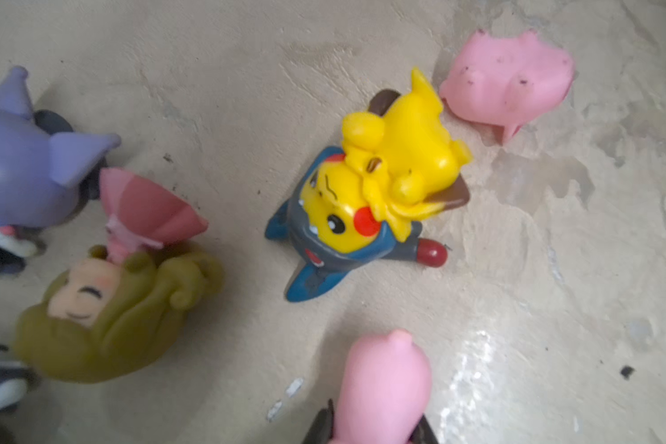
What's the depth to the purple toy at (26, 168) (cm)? Maybe 9.0 centimetres.
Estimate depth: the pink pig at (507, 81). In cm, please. 11.4 centimetres, roughly.
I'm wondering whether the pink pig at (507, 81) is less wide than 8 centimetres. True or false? true
